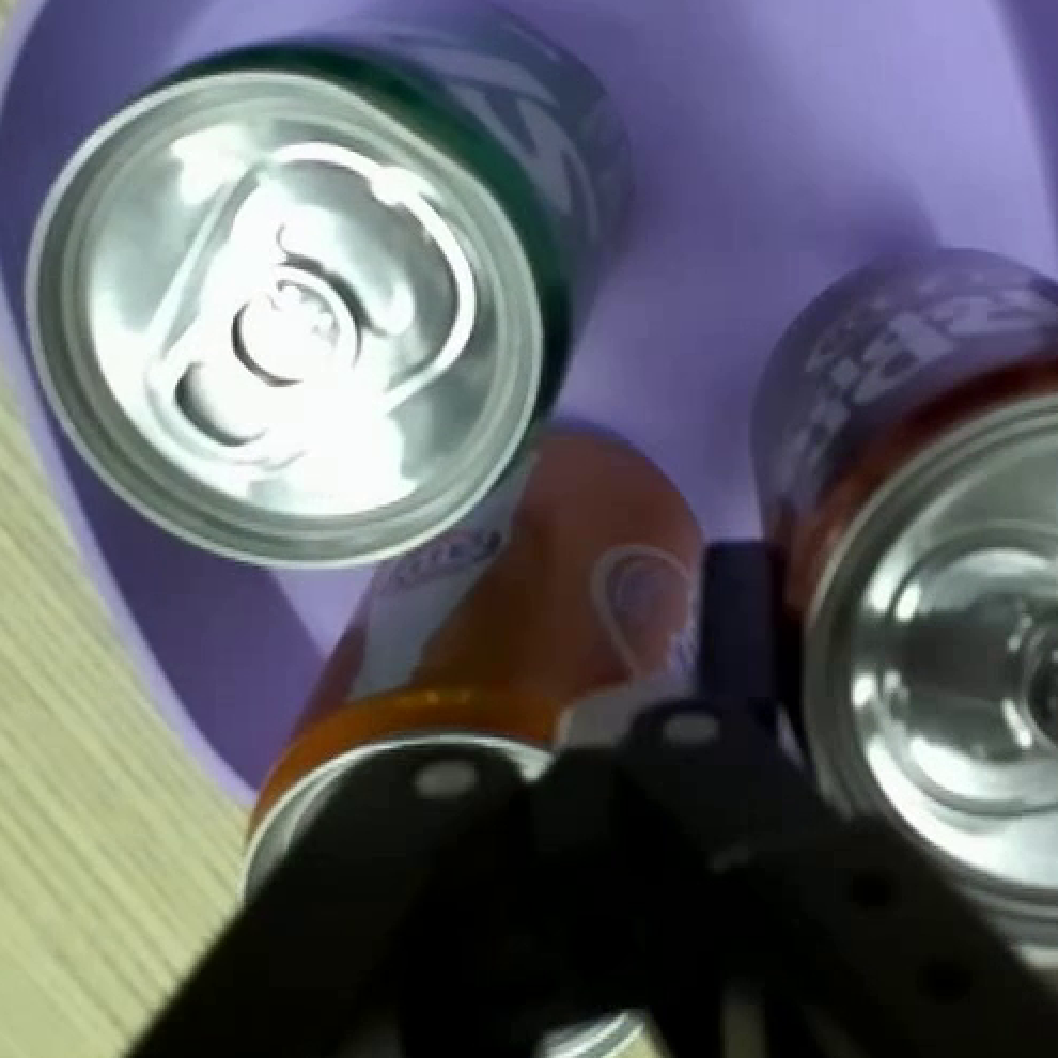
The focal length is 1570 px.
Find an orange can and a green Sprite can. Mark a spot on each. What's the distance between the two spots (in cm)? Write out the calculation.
Orange can: at (524, 610), depth ≈ 20.6 cm
Green Sprite can: at (334, 214), depth ≈ 15.7 cm
Difference across the image ≈ 4.5 cm
Depth difference = 20.6 − 15.7 = 4.9 cm
Distance = √(difference across the image² + depth difference²) = √(4.5² + 4.9²) = 6.7 cm
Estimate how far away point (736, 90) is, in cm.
26.1
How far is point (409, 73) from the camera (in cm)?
16.5
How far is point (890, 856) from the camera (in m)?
0.10
